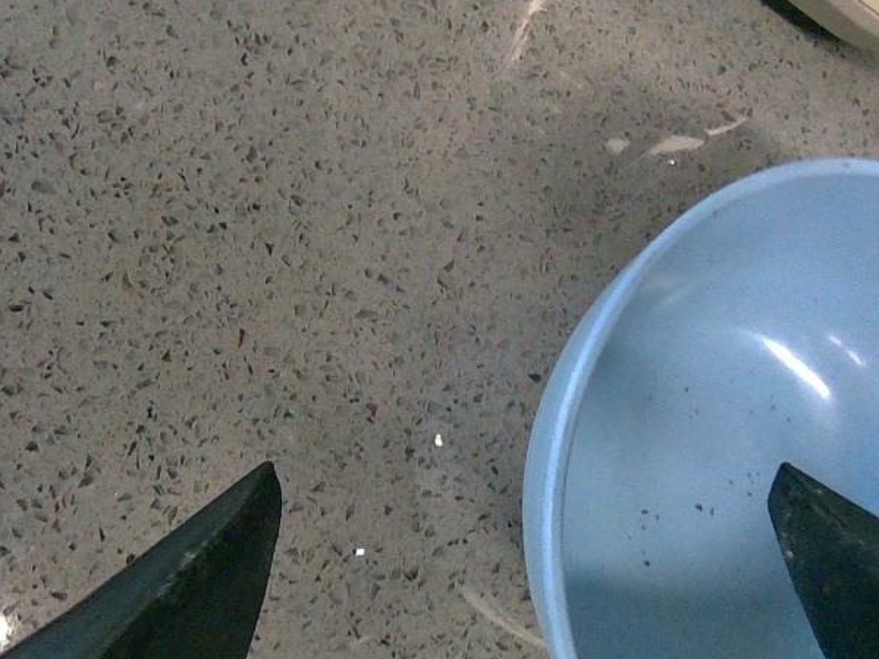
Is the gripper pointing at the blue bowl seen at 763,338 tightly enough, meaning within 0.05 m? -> No.
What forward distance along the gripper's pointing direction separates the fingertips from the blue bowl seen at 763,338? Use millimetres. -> 60 mm.
